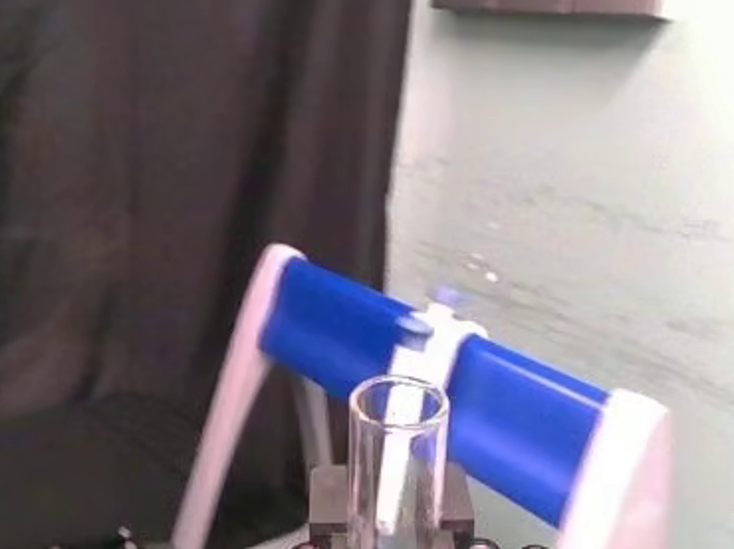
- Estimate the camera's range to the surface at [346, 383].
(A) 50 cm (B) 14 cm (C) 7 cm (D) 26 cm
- A
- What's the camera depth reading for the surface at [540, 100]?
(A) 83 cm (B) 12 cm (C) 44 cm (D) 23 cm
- A
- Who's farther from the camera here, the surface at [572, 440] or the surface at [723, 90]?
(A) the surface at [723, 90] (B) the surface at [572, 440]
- A
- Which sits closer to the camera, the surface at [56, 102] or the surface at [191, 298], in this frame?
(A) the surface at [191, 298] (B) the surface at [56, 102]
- B
